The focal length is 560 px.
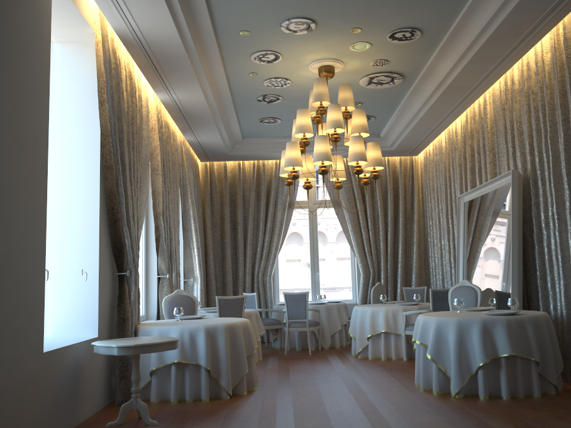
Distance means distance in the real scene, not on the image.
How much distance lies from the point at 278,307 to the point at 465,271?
3.77 metres

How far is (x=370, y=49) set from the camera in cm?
741

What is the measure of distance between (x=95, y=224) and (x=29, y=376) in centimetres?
210

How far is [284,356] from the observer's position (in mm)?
9797

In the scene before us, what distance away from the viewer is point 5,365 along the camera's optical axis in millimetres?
3958

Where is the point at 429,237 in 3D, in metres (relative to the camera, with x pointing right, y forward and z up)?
(3.18, 12.23, -0.53)

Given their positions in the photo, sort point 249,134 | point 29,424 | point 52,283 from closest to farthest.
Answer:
point 29,424 → point 52,283 → point 249,134

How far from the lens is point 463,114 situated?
991cm

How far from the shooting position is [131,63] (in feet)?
24.2

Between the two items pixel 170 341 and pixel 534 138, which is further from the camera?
pixel 534 138

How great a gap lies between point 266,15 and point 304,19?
17.2 inches

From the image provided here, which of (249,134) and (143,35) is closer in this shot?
(143,35)

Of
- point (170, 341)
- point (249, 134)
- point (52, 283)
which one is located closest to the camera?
point (170, 341)

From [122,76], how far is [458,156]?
6131 millimetres

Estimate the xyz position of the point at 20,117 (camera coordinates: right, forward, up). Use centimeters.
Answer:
(-203, 430, 74)

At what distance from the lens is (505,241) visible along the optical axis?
7447mm

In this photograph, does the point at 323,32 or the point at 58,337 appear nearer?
the point at 58,337

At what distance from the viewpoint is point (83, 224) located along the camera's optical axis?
20.0 ft

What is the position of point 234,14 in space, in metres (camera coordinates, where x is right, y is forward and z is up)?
(-0.58, 6.36, 2.27)

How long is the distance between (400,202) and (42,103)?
9.16 m

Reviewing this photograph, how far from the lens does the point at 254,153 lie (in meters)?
12.0

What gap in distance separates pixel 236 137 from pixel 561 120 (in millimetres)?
6626

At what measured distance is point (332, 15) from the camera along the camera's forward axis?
6432mm
